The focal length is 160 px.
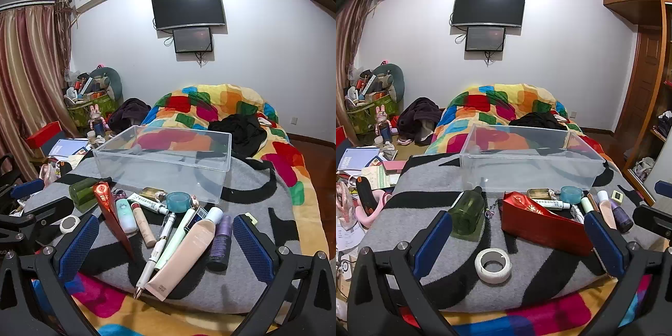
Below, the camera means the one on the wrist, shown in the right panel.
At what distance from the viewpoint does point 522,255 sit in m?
0.176

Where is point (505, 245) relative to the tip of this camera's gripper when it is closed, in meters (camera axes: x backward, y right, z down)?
(-0.058, -0.012, 0.067)

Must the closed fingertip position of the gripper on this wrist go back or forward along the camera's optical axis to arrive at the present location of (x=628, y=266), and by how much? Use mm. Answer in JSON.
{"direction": "back", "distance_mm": 87}

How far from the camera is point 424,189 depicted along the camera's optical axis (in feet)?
0.856

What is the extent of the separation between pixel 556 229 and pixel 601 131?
2.634 metres

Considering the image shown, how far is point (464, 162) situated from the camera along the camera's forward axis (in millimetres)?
237

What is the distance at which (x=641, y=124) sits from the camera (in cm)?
150.3

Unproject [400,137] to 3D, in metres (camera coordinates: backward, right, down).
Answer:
(-0.925, -0.729, -0.210)

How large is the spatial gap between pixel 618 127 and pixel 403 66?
3129 mm

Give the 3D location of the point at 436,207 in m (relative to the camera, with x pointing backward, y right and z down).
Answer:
(-0.234, -0.109, 0.063)

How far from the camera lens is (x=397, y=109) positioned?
1.423m

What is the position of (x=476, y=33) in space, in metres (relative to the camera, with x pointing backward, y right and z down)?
(-1.162, -0.326, -1.359)

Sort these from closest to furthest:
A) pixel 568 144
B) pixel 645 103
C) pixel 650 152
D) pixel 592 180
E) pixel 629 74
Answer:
pixel 592 180
pixel 568 144
pixel 650 152
pixel 645 103
pixel 629 74

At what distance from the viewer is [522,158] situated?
9.54 inches

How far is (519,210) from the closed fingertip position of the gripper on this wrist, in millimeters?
50

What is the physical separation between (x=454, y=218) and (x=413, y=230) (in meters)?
0.079

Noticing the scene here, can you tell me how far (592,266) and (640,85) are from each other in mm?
2502

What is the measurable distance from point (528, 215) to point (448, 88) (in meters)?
1.820

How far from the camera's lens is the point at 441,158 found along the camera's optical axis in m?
0.366

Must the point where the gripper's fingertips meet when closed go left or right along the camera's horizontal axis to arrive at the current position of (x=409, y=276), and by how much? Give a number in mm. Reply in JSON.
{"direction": "left", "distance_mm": 52}

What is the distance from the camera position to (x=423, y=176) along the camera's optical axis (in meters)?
0.289

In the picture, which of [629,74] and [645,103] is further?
[629,74]

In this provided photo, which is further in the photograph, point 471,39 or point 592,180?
point 471,39

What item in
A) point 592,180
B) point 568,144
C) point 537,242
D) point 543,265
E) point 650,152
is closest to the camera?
point 543,265

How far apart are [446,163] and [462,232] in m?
0.182

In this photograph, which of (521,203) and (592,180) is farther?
(592,180)

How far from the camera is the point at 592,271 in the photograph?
5.83 inches
